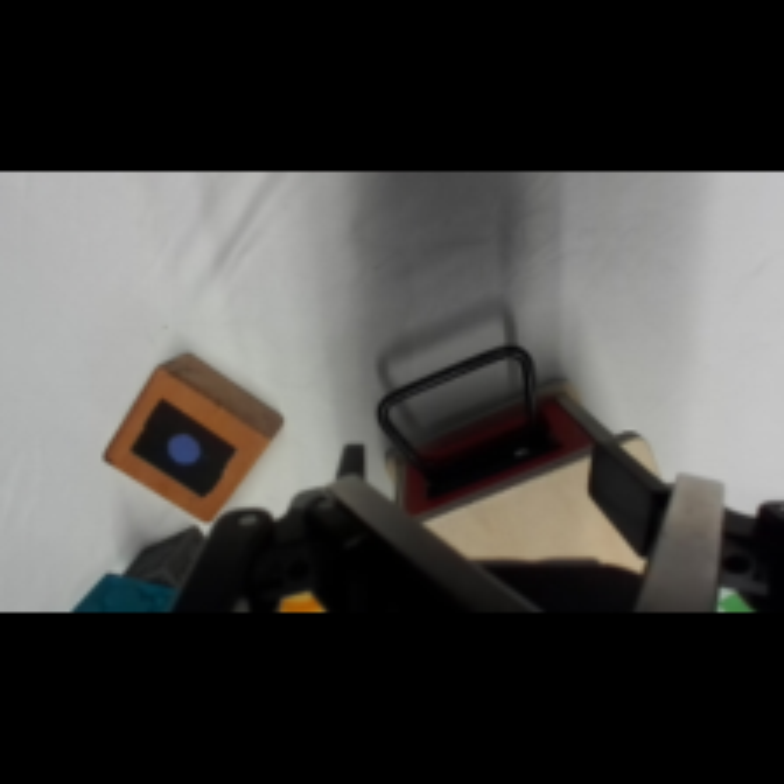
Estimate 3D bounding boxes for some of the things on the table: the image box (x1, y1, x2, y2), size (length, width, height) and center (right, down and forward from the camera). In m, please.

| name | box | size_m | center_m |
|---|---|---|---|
| orange wooden block | [105, 354, 284, 522] | [0.093, 0.089, 0.038] | [-0.142, 0.032, 0.314] |

